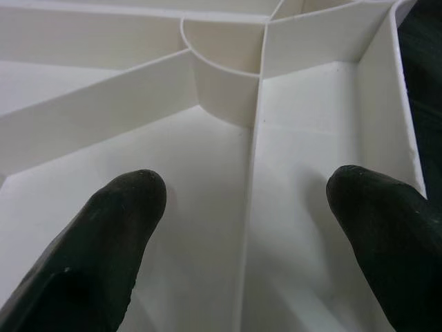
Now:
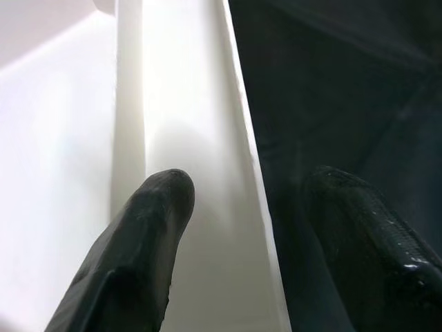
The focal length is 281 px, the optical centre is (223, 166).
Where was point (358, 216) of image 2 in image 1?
on the gripper
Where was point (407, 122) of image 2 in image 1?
out of view
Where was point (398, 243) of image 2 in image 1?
on the gripper
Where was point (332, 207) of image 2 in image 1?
on the gripper
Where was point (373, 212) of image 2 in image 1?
on the gripper
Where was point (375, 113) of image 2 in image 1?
out of view
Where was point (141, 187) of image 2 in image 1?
on the gripper
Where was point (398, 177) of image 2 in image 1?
out of view
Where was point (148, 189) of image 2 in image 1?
on the gripper
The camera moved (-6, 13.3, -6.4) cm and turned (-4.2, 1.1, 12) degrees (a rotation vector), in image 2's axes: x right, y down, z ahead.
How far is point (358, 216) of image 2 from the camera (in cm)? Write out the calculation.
Same point in image 1: it moves with the camera, so can't triangulate
Estimated depth: about 6.5 cm
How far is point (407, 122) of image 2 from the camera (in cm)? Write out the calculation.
Same point in image 1: out of view, so can't triangulate
Estimated depth: about 11.8 cm
